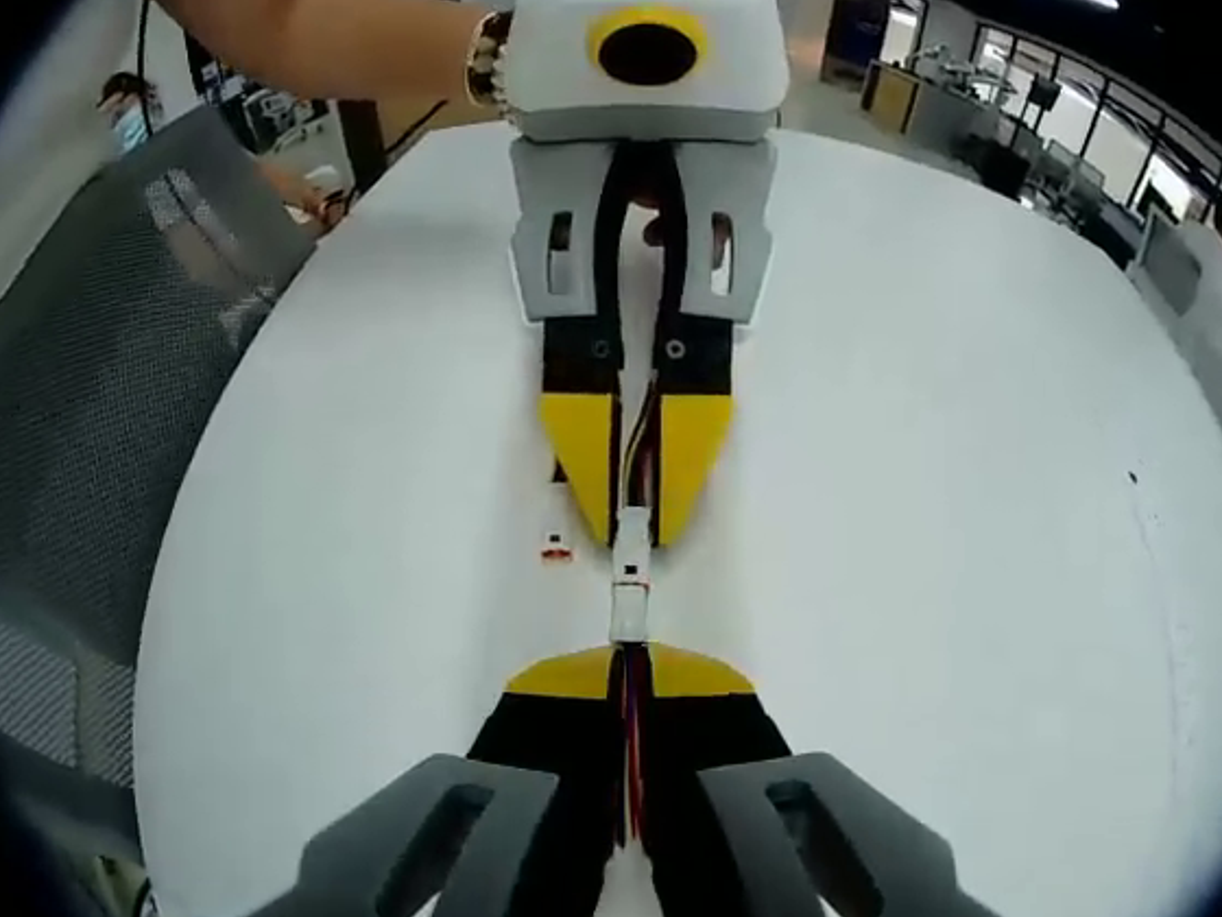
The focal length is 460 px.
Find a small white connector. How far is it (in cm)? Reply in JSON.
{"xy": [633, 525], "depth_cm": 14.0}
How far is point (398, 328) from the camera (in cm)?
21.2
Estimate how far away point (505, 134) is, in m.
0.393
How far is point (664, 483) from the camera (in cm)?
13.3
